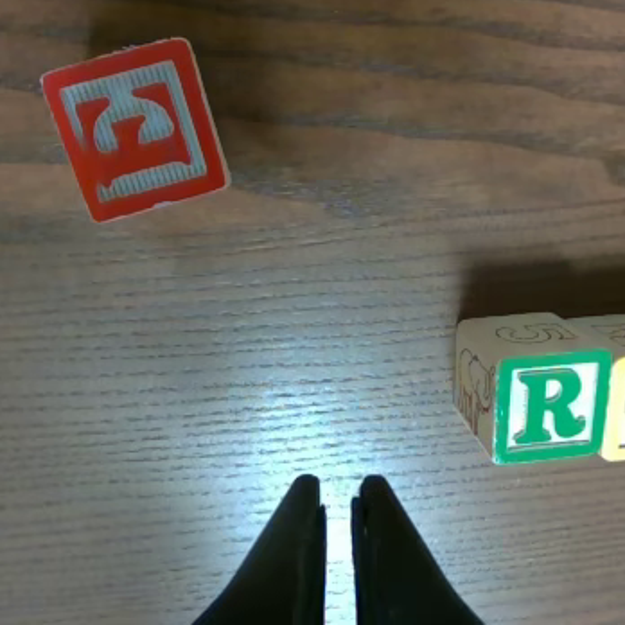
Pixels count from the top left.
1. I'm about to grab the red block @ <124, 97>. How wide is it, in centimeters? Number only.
2.9
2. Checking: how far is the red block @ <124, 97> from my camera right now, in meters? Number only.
0.112
